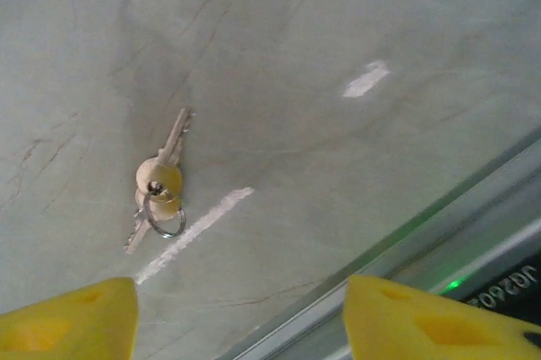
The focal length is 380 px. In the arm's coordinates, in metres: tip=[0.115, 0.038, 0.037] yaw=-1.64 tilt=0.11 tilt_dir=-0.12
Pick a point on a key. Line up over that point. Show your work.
Key: at (159, 182)
Spot straight below the gripper: (238, 234)
Error right in the picture ≈ -0.023 m
Error up in the picture ≈ 0.019 m
Picture right, in the arm's axes = (cos(yaw), sin(yaw)) = (cos(-1.64), sin(-1.64)) = (-0.069, -0.998)
Picture up, in the arm's axes = (-sin(yaw), cos(yaw)) = (0.998, -0.069)
Move = error right · picture right + error up · picture up = -0.023 · (-0.069, -0.998) + 0.019 · (0.998, -0.069) = (0.021, 0.022) m
Target = tip + move = (0.115, 0.038) + (0.021, 0.022) = (0.136, 0.060) m
Length of the move = √(0.021² + 0.022²) = 0.030 m
Already lined up (within 0.02 m)? 0.030 ≥ 0.02, so no
